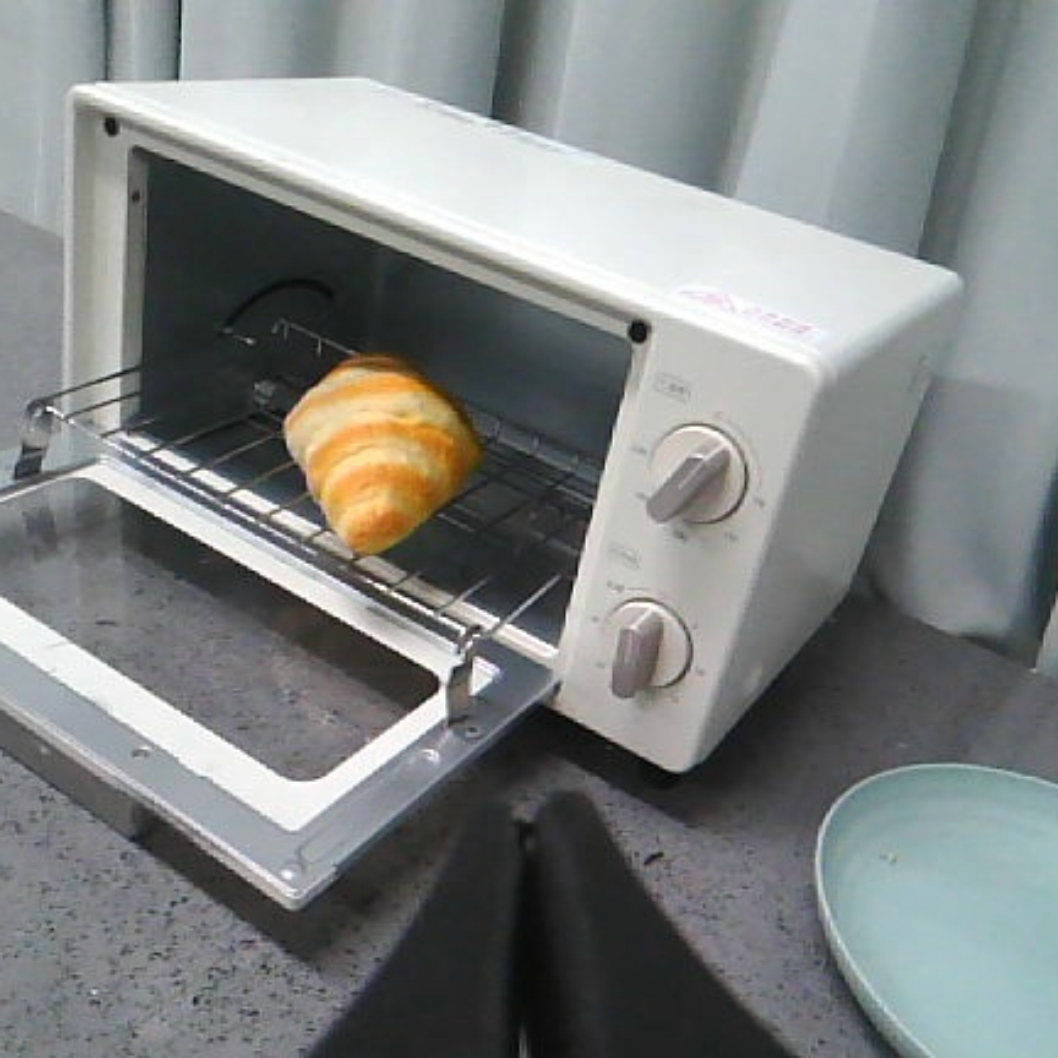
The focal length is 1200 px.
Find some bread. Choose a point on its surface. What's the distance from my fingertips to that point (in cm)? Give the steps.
Where the fingertips would meet: pixel (543, 887), depth ≈ 11.7 cm
Bread: pixel (383, 442), depth ≈ 49.5 cm
Ahead = object depth − fingertip depth = 49.5 − 11.7 = 37.8 cm
Right of the fingertips ≈ -6.4 cm
Down from the fingertips ≈ -8.2 cm
Straight-line distance = √(ahead² + right² + down²) = √(37.8² + (-6.4)² + (-8.2)²) = 39.2 cm
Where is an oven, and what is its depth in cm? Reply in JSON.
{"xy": [686, 368], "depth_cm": 41.9}
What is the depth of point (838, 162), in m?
0.63
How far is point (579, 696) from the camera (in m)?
0.49
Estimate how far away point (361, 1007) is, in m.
0.08
